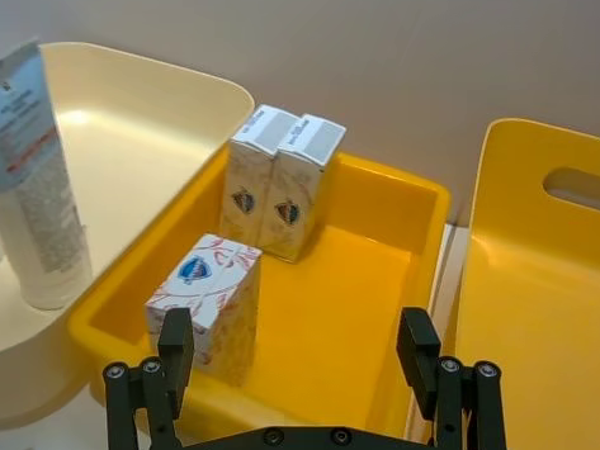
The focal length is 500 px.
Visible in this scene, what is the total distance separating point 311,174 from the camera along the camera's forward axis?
0.349 m

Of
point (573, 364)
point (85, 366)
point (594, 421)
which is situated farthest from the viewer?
point (573, 364)

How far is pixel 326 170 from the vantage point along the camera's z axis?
1.186 feet

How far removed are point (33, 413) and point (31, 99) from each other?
184 millimetres

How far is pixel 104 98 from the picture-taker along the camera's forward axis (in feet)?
1.728

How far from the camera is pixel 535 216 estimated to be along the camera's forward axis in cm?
44.4

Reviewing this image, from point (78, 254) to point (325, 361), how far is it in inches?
7.31

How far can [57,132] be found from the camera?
30.0cm

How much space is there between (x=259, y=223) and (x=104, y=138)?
0.754 ft

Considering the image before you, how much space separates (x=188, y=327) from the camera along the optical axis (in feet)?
0.520

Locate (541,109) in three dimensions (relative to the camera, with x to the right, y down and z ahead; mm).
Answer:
(188, -91, 401)

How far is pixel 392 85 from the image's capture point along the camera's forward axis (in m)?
0.430

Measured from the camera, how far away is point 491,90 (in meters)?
0.405

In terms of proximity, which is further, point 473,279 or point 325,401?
point 473,279

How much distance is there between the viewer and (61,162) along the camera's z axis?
0.307 meters

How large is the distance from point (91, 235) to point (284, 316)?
0.177 metres

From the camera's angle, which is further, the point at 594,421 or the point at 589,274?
the point at 589,274

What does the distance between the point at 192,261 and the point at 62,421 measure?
0.133m

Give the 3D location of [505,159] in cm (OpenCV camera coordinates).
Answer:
(16.9, -5.5, 42.2)

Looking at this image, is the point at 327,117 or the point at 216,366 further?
the point at 327,117

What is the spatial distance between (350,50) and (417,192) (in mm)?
134

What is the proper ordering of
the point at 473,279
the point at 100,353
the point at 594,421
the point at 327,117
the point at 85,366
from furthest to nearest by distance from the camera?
1. the point at 327,117
2. the point at 473,279
3. the point at 594,421
4. the point at 85,366
5. the point at 100,353

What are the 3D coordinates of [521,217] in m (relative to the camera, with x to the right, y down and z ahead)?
(0.193, -0.007, 0.448)
